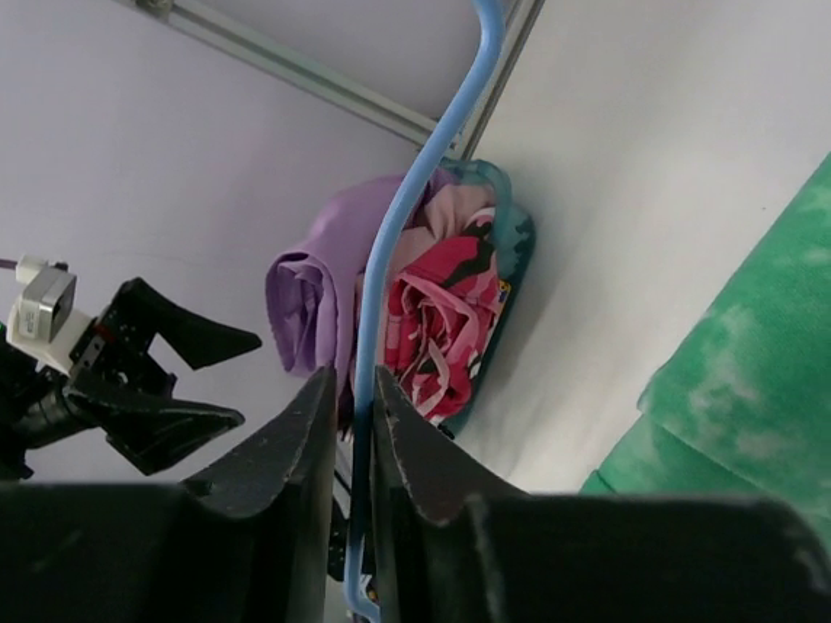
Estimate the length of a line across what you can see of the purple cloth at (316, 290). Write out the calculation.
Physical span: about 18.8 cm
Opposite edges: (293, 372), (345, 190)
Span in pixels = sqrt((345 - 293)^2 + (372 - 190)^2) = 189 px
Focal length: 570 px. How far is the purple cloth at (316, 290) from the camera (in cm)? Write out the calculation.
Distance from the camera = focal length * physical span / span in pixels = 570 * 18.8 / 189 = 56.7 cm
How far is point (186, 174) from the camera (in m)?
0.737
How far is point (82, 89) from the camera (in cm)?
65.8
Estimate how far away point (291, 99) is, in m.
0.741
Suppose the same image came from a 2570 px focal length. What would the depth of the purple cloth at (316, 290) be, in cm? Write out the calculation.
Distance from the camera = focal length * physical span / span in pixels = 2570 * 18.8 / 189 = 255.6 cm
